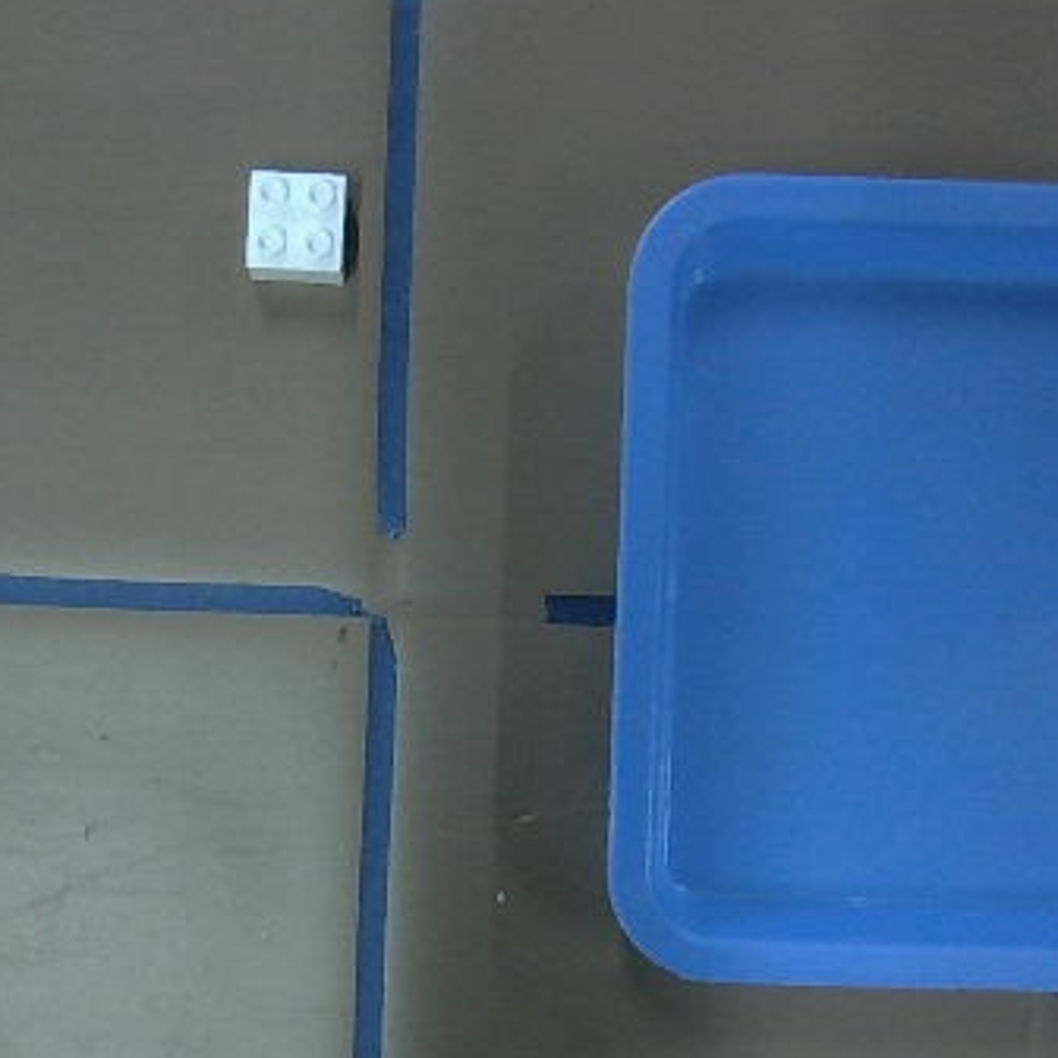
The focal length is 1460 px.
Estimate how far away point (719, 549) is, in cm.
51.1
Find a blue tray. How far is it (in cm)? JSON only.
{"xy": [1006, 565], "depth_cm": 51.1}
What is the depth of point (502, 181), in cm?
50.8
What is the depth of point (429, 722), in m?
0.52
